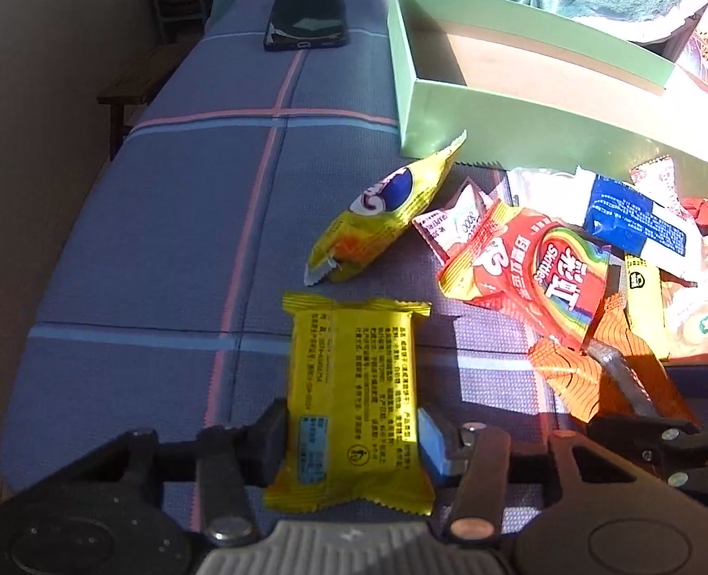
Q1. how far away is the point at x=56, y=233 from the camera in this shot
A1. approximately 78.7cm

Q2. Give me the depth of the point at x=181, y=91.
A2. approximately 29.9cm

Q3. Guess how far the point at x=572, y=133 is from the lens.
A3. approximately 22.5cm

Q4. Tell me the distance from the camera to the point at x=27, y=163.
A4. approximately 65.1cm

